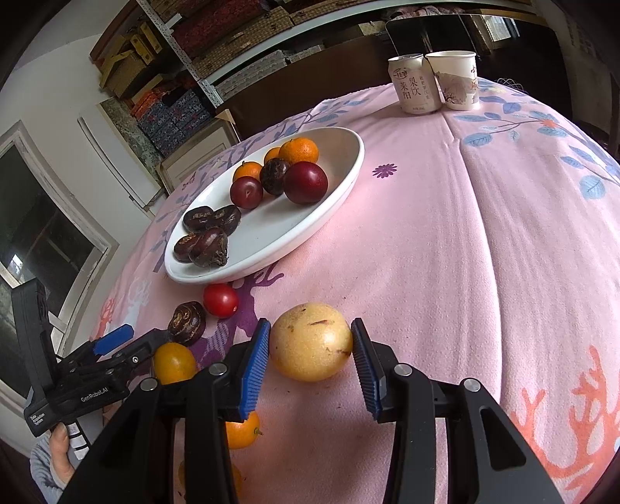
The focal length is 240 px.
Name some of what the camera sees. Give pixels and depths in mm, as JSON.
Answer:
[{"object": "white plate", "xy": [341, 186], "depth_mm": 164}, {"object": "yellow fruit", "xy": [311, 341], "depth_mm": 102}, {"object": "pink tablecloth", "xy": [464, 252], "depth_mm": 127}]

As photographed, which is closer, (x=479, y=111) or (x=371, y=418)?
(x=371, y=418)

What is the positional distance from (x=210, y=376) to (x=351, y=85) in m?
1.168

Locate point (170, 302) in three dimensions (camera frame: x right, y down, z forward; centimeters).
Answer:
(-17.0, 4.6, 24.9)

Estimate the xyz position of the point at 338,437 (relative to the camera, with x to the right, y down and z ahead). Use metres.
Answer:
(0.013, 0.089, 0.098)

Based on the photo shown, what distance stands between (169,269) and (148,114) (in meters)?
1.583

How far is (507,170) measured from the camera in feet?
0.458

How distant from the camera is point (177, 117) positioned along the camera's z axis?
42.92 inches

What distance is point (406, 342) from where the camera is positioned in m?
0.115

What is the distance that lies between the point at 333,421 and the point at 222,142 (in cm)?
130.5

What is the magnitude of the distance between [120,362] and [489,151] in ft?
1.170

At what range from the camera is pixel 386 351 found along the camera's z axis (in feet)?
0.283

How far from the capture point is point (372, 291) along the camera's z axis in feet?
0.477

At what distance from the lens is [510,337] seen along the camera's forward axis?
0.278 feet

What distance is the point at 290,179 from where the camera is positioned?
204 mm

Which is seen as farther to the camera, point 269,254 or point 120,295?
point 120,295

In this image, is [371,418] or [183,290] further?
[183,290]

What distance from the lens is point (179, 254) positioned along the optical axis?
237 millimetres
